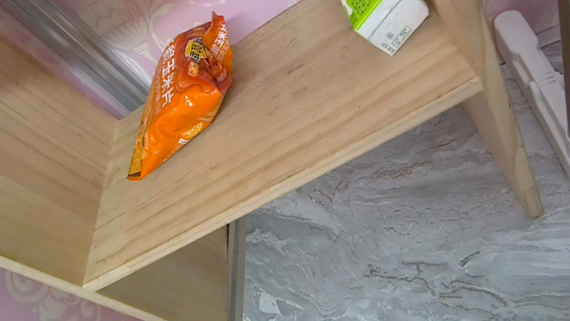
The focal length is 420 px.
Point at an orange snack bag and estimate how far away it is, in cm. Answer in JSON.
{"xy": [192, 78], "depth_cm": 35.8}
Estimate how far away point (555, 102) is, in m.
0.421
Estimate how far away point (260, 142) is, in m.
0.353
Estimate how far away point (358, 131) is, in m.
0.302
